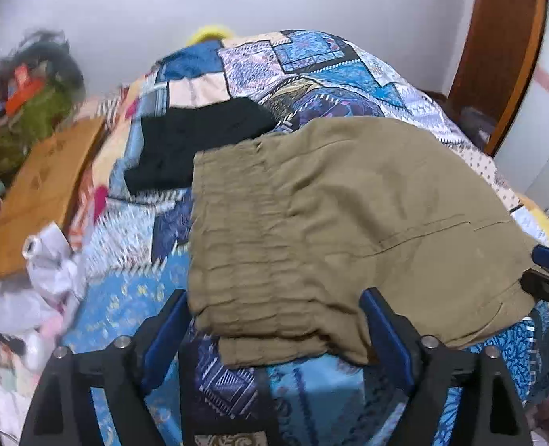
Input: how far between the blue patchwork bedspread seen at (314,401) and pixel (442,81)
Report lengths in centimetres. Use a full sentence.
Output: Measured point to point, the blue patchwork bedspread seen at (314,401) and pixel (442,81) are 271.4 centimeters apart.
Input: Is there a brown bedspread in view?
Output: no
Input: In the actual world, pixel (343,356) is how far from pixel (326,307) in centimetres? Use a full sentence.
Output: The segment joining pixel (343,356) and pixel (326,307) has a length of 2.9 centimeters.
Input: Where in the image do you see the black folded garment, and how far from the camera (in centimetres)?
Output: (195,143), 40.2 centimeters
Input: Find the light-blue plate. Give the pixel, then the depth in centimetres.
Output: I don't see the light-blue plate anywhere in the frame.
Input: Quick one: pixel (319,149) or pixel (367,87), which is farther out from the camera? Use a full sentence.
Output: Of pixel (367,87) and pixel (319,149), the one sitting further away is pixel (367,87).
